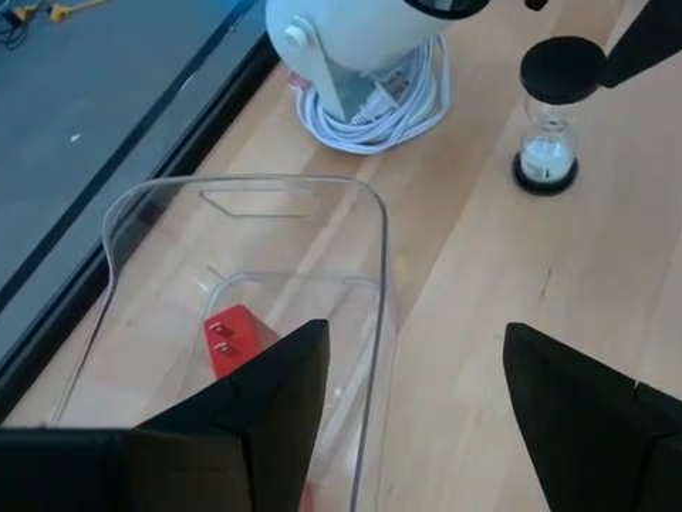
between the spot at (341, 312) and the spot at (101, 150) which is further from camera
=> The spot at (101, 150), by depth.
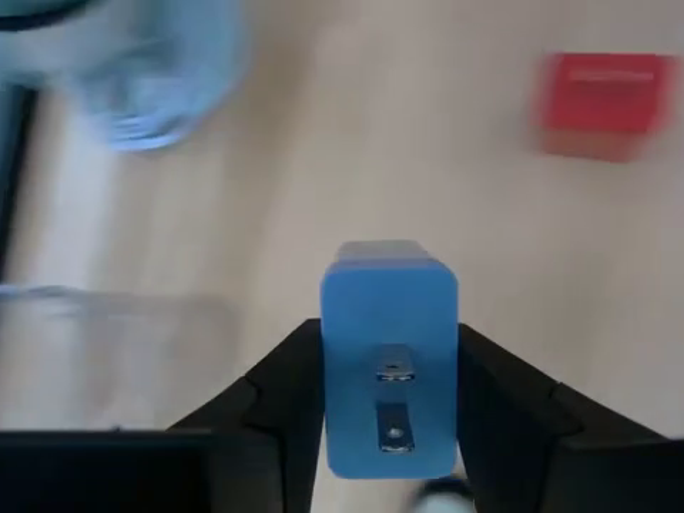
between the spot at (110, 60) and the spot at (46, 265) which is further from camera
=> The spot at (46, 265), by depth.
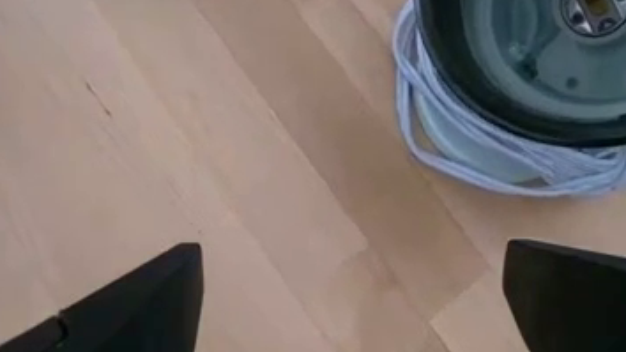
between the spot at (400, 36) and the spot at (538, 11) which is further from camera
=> The spot at (400, 36), by depth.
